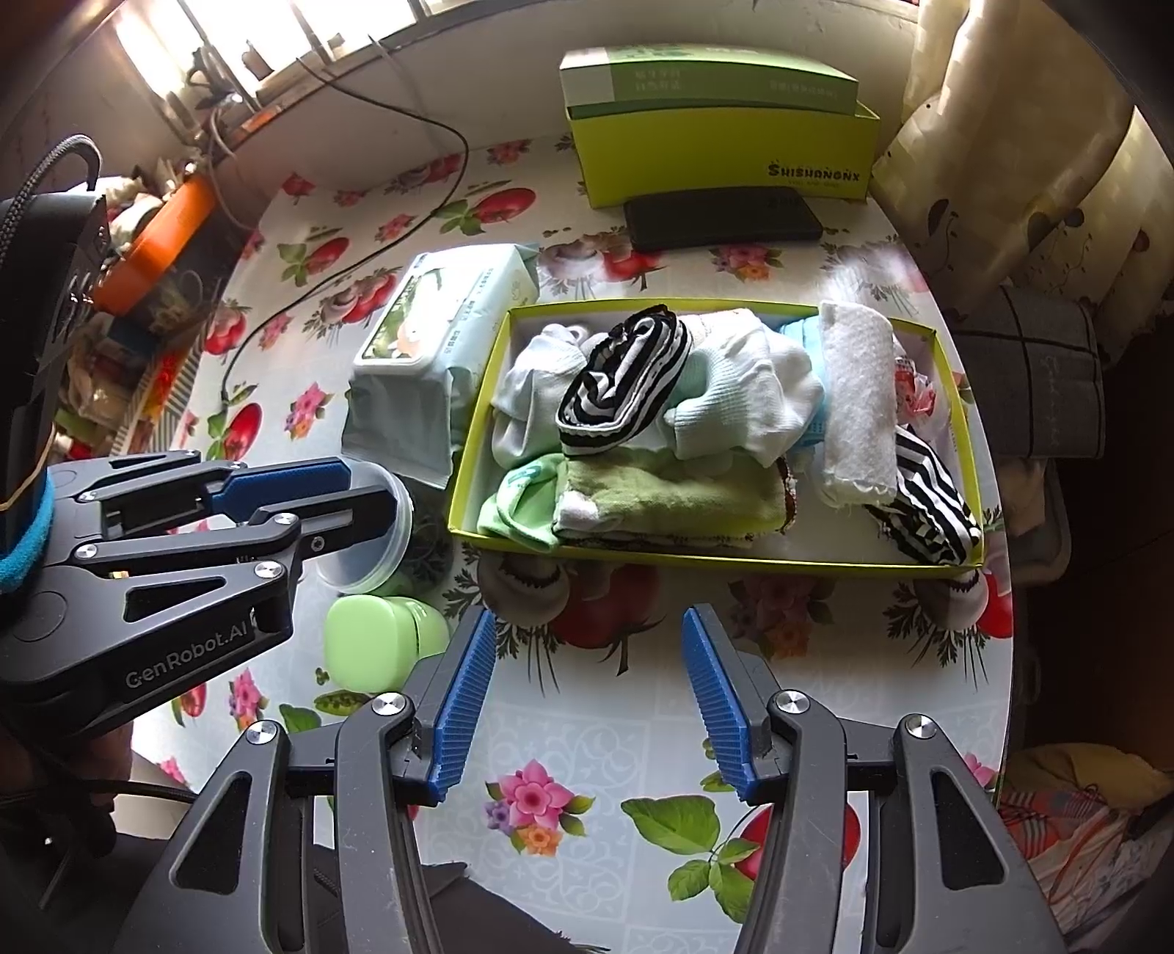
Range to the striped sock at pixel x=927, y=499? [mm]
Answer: 170 millimetres
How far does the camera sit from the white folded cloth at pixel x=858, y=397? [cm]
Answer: 18.4 centimetres
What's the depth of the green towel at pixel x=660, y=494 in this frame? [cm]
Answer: 19.2 centimetres
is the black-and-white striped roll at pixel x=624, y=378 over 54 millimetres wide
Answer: No
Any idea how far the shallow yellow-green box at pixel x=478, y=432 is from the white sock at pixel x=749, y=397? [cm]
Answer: 14.7 centimetres
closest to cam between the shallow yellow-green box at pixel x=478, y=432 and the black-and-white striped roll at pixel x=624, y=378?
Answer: The black-and-white striped roll
